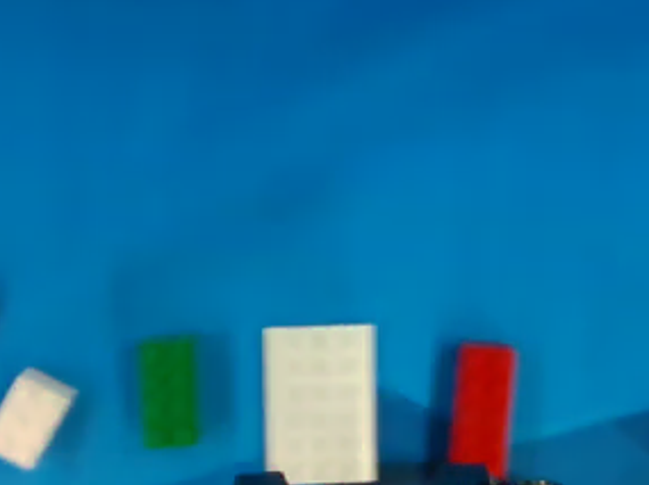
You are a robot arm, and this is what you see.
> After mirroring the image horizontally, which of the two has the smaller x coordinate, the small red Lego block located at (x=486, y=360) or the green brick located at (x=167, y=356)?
The small red Lego block
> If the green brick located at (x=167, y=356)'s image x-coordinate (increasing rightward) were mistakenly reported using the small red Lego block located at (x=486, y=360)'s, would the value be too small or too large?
Too large
